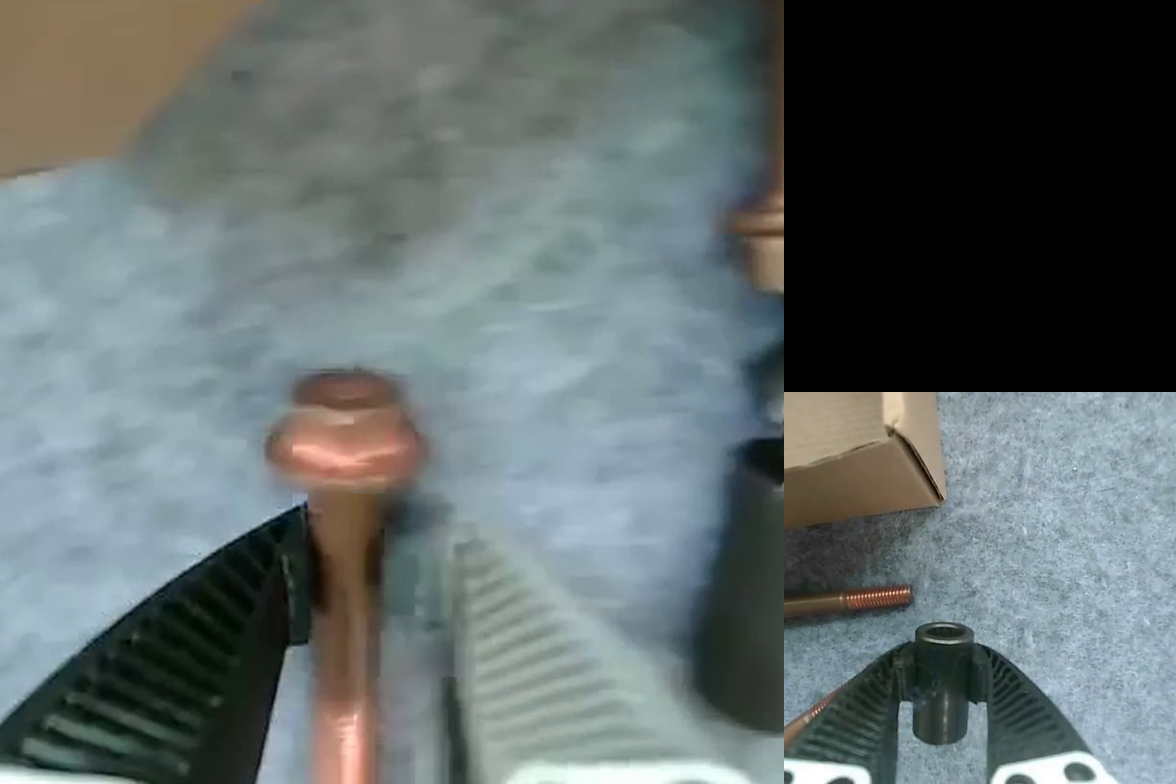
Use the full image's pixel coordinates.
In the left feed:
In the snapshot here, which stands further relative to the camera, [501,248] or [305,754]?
[305,754]

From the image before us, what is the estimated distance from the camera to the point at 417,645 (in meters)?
0.122

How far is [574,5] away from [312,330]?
46 mm

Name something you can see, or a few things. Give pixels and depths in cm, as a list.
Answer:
- copper bolt (344, 517): 10.7 cm

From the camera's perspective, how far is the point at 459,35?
0.309 ft

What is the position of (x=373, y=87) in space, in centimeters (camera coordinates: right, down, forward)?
(-0.2, -3.4, 9.6)

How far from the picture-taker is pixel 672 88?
0.096 meters

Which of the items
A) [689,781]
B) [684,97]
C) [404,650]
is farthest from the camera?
[404,650]

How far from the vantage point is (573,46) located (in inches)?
3.71

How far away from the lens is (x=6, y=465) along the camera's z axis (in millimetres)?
115

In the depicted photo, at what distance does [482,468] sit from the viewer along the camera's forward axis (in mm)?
112

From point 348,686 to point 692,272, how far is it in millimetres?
68

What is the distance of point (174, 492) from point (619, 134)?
0.231ft

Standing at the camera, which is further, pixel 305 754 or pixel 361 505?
pixel 305 754

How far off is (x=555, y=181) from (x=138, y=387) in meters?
0.057

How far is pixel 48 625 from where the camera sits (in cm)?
12.4

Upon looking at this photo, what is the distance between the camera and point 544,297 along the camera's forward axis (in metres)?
0.104

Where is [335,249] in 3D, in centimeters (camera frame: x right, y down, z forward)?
(-0.7, -1.7, 10.3)
